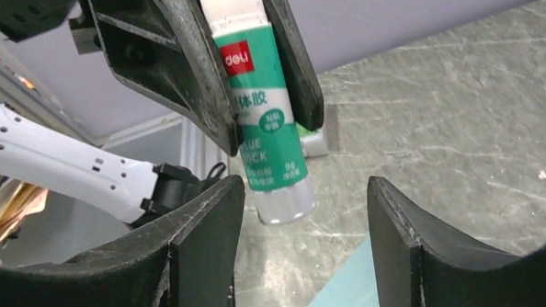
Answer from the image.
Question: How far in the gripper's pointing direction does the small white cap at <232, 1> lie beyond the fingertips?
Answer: 0.02 meters

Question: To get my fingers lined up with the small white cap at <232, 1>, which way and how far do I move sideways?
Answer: 0.02 meters to the left

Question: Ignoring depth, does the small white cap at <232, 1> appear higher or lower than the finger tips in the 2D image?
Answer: higher

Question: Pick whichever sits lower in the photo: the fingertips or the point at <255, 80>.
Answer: the fingertips

